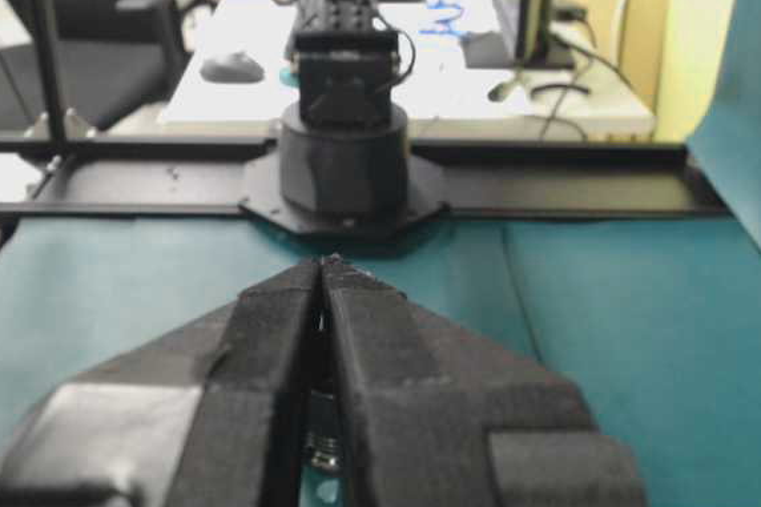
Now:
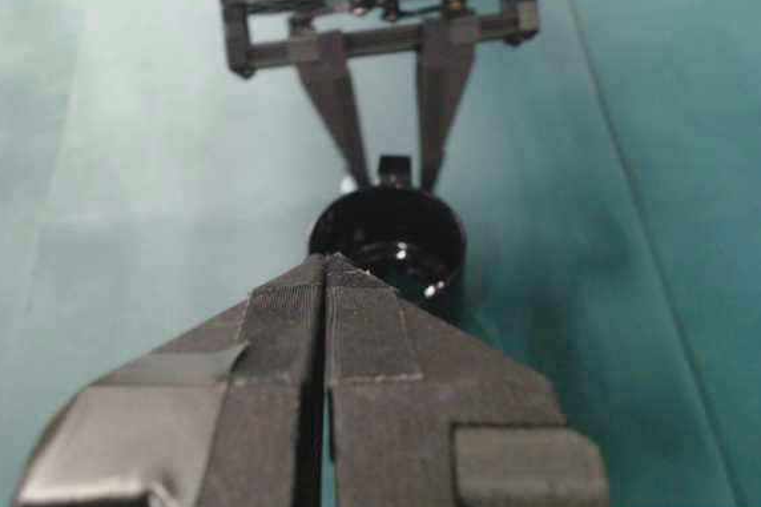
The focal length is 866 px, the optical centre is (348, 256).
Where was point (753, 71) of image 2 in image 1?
[701, 417]
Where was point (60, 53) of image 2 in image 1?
[68, 344]
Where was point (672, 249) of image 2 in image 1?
out of view
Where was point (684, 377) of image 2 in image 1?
out of view
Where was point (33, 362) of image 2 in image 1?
out of view
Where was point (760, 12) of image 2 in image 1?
[704, 368]
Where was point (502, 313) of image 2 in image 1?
out of view
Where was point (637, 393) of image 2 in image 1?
out of view
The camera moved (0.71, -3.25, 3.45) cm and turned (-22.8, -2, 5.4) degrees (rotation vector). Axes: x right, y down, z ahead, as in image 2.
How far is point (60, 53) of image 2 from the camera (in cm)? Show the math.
In image 1: (68, 344)
Lens distortion: small
With the camera's turn undone = (68, 344) rotated by (22.8, 2, -5.4) degrees = (86, 19)
Parallax in y = 19 − 53 = -34 px
Pixels from centre = 19 − 256 = -237 px
Depth = (focal length × move down − pixels from centre × move ahead) / parallax = (866 × (-3.25) − (-237) × 3.45) / (-34) = (-2814.5 − (-817.65)) / (-34) = -1996.85 / (-34) = 58.7 cm
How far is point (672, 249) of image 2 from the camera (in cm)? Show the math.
In image 1: out of view, so can't triangulate
Depth by eye ≈ 44.8 cm
